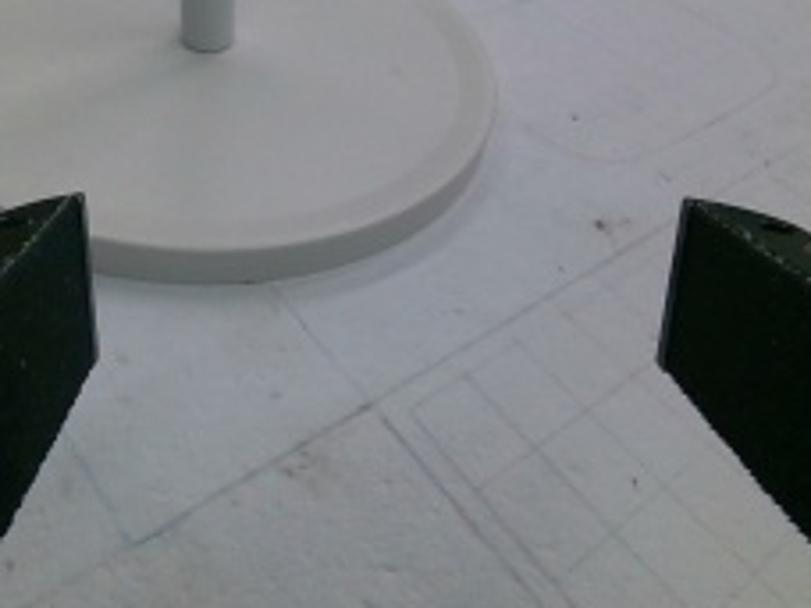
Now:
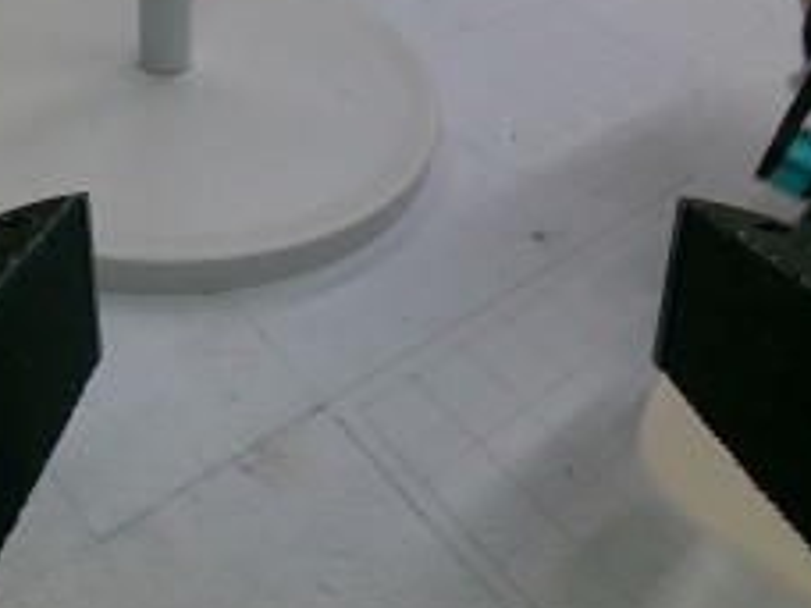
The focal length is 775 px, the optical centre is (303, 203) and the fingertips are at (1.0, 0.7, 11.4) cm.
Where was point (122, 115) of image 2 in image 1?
[162, 95]
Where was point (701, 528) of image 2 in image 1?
[780, 549]
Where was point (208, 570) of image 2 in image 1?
[246, 580]
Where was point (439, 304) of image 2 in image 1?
[493, 297]
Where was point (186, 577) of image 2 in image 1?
[223, 587]
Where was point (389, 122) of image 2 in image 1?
[441, 102]
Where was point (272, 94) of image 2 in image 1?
[317, 72]
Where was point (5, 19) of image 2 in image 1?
out of view
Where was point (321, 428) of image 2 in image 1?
[367, 429]
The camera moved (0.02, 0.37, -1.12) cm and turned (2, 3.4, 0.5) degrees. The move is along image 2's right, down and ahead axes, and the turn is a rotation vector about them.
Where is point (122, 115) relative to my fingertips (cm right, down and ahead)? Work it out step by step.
Match in image 1: (162, 95)
Lens distortion: small
With the camera's turn undone = (162, 95) rotated by (-2, -3.4, -0.5) degrees = (114, 123)
Shift in x = 114 - 122 = -8 px, too small to triangulate
Depth: about 26.0 cm
Right of the camera = (x - centre x) * depth / focal length = (122 - 303) * 26.0 / 775 = -6.1 cm
Down from the camera = (y - centre y) * depth / focal length = (115 - 203) * 26.0 / 775 = -3.0 cm
Offset = (right, down, depth) - fingertips = (-6.1, -3.0, 26.0) - (1.0, 0.7, 11.4) = (-7.1, -3.7, 14.6) cm
If I closed now, would that point be between the fingertips? no
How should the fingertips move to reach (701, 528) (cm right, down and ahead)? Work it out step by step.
Match in image 1: (780, 549)
Lens distortion: small
With the camera's turn undone = (780, 549) rotated by (-2, -3.4, -0.5) degrees = (729, 566)
Shift in y = 566 - 528 = 38 px
Pixels from centre = 566 - 203 = 363 px
Depth = (focal length * move down - pixels from centre * move ahead) / shift = (775 * 0.37 - 363 * (-1.12)) / 38 = (286.75 - (-406.56)) / 38 = 693.31 / 38 = 18.2 cm
Right of the camera: about 9.4 cm
Down from the camera: about 7.8 cm
Offset = (right, down, depth) - fingertips = (9.4, 7.8, 18.2) - (1.0, 0.7, 11.4) = (8.4, 7.1, 6.8) cm
If I closed now, would that point be between the fingertips? no
